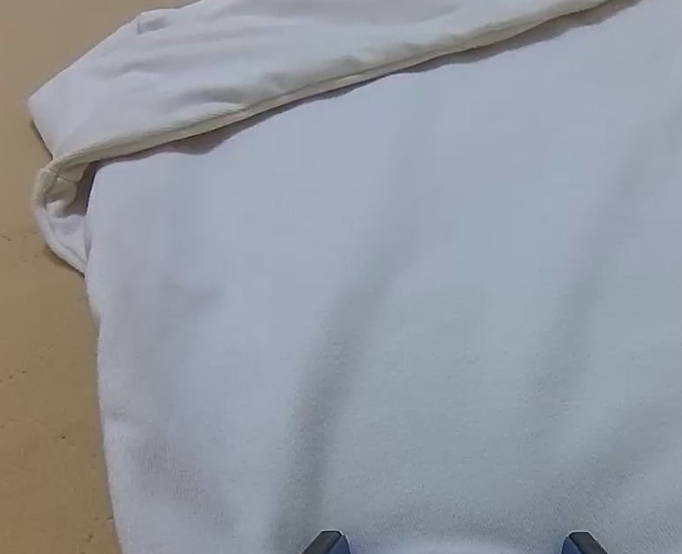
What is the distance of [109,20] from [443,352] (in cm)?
50.4

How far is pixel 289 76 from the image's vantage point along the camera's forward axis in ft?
1.002

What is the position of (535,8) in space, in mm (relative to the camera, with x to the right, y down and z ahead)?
(104, -158, 349)

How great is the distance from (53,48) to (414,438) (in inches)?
20.24

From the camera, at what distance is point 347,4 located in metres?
0.385

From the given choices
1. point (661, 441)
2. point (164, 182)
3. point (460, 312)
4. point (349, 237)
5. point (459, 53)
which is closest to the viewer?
point (661, 441)

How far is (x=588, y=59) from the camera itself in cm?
31.3

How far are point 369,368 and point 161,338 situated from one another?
2.59 inches

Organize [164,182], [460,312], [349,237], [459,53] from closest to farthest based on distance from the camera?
[460,312] → [349,237] → [164,182] → [459,53]

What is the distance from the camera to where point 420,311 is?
19.2 cm

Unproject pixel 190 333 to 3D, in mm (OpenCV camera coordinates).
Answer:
(-46, 16, 198)

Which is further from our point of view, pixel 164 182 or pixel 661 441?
pixel 164 182

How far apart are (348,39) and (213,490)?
10.07 inches

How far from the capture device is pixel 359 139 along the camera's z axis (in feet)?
0.891

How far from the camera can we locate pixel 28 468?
17.8 cm

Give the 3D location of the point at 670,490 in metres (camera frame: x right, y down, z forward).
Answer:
(0.078, 0.049, 0.137)

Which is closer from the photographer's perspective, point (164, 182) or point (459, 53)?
point (164, 182)

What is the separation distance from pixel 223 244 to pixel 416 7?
0.729 ft

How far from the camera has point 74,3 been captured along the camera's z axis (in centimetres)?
65.2

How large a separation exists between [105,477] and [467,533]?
0.328 ft

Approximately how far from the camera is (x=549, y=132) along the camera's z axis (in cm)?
26.0

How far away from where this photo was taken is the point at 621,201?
0.725 feet

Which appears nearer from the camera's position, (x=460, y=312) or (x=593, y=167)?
(x=460, y=312)
